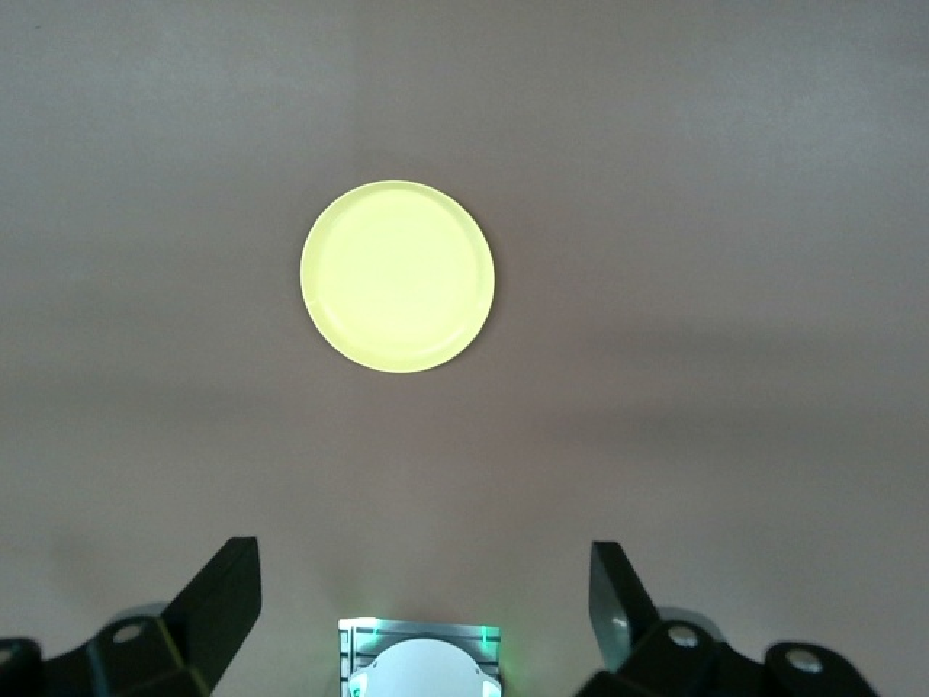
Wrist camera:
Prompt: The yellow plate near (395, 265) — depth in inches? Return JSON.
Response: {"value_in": 21.5}

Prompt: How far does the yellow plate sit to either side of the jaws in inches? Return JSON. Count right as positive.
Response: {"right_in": -2.2}

